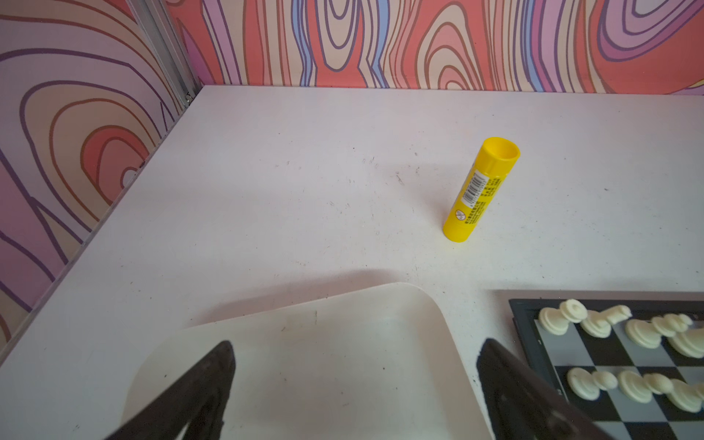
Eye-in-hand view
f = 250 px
the yellow glue stick maximum length: 9 cm
the board depth from viewpoint: 15 cm
distance from the board located at 631,420 to the yellow glue stick located at 499,153: 17 cm
